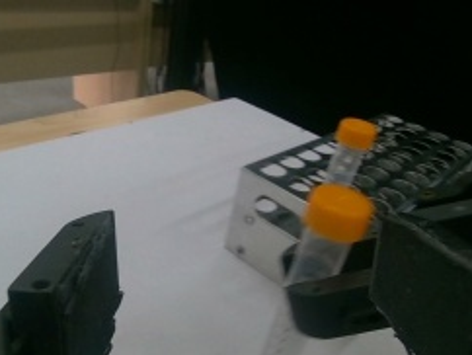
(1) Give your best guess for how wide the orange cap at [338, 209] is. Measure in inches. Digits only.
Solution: 0.8
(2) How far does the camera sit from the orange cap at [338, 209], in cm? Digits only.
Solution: 13.7
